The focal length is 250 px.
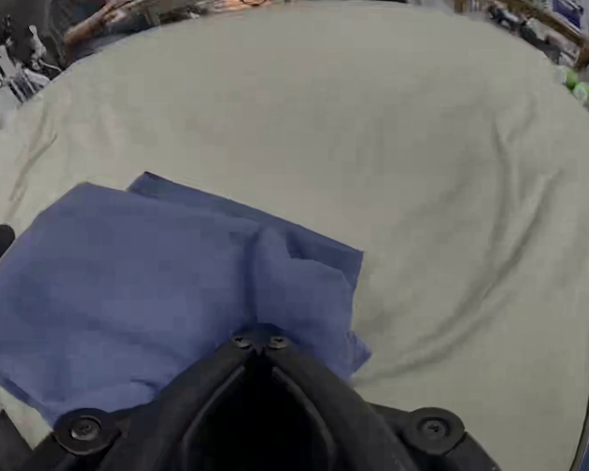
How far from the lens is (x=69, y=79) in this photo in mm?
484

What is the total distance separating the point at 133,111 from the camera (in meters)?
0.246

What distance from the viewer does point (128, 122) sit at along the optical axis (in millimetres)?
232

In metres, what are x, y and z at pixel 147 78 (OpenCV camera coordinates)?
(-0.234, -0.258, 0.306)

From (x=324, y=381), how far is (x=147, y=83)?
0.426 m

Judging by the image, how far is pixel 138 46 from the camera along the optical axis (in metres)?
0.508

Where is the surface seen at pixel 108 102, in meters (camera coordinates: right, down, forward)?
(-0.284, -0.207, 0.279)

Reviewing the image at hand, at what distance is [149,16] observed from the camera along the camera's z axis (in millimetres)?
865

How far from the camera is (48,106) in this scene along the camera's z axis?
368 mm

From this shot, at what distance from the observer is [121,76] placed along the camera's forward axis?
34.5cm

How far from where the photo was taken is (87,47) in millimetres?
797

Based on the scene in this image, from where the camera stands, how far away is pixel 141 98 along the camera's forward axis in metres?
0.264

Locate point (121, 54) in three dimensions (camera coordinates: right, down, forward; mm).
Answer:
(-502, -545, 490)
